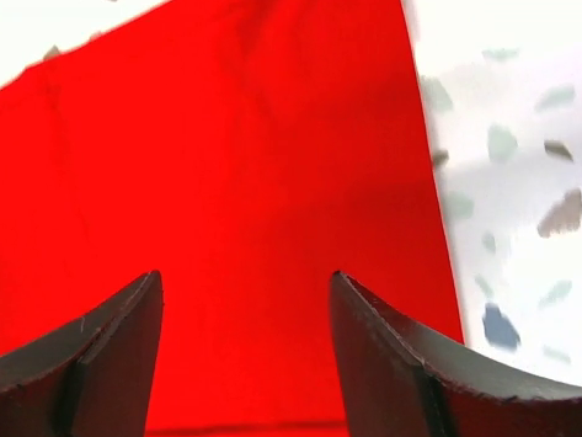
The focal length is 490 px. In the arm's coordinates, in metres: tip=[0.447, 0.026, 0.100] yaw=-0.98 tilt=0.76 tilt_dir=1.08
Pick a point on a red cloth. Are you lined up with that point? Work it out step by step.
Red cloth: at (231, 144)
Spot straight below the gripper: (319, 228)
Offset right in the image ≈ -0.043 m
Offset up in the image ≈ 0.038 m
Image right, in the arm's axes = (cos(yaw), sin(yaw)) = (cos(-0.98), sin(-0.98)) = (0.557, -0.830)
Image up, in the arm's axes = (-sin(yaw), cos(yaw)) = (0.830, 0.557)
Move = offset right × image right + offset up × image up = -0.043 × (0.557, -0.830) + 0.038 × (0.830, 0.557) = (0.008, 0.057) m
New position = tip + move = (0.447, 0.026) + (0.008, 0.057) = (0.455, 0.083) m
Length of the move = √(0.008² + 0.057²) = 0.058 m
Lined up (within 0.02 m)? 0.058 ≥ 0.02, so no
